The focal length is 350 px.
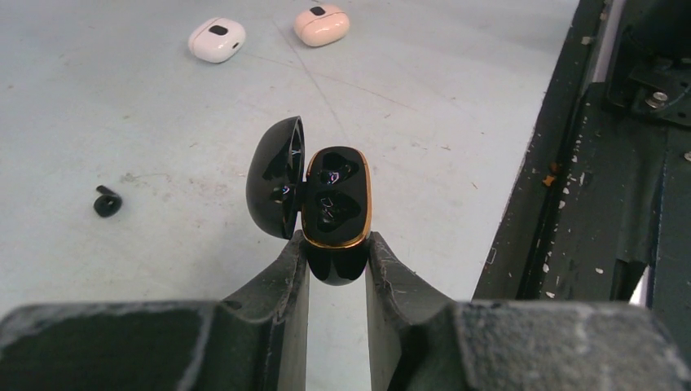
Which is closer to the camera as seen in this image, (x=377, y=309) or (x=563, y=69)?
(x=377, y=309)

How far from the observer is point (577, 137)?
0.283 metres

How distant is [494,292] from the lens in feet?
0.730

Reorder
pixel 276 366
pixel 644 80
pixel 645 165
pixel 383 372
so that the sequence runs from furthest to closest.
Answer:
pixel 644 80
pixel 645 165
pixel 383 372
pixel 276 366

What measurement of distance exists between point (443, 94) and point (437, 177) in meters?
0.092

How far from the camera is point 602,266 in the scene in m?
0.224

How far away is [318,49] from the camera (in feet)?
1.161

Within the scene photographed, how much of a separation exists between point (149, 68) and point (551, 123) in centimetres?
38.4

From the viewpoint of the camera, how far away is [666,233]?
23.1 cm

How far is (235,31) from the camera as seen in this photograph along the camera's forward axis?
13.39 inches

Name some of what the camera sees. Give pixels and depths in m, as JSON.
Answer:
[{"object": "loose earbud", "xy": [106, 201], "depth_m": 0.252}, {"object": "charging case", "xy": [336, 204], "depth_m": 0.118}, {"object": "table", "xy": [163, 122], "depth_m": 0.305}, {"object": "counter", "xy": [122, 106], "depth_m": 0.317}]

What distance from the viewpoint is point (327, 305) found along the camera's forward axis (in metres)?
0.218

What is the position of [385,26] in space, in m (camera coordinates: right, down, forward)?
(0.040, -0.181, 0.372)

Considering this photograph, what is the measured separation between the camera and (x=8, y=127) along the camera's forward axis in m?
0.307

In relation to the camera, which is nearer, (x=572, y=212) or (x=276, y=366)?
(x=276, y=366)

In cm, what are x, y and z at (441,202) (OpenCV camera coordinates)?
(6.8, 0.4, 25.6)

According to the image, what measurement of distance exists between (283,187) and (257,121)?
213 mm

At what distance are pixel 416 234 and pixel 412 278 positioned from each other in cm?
15.1
